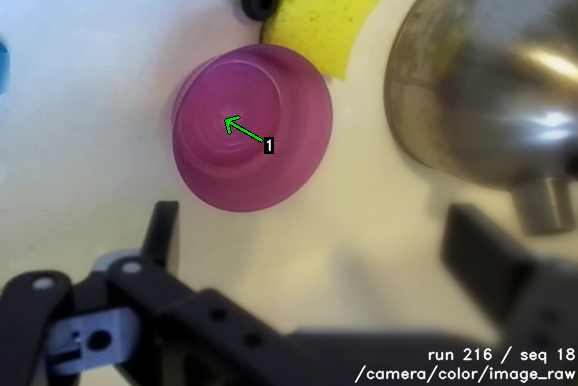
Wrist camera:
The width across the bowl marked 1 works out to 0.113 metres.
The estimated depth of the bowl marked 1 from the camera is 0.365 metres.
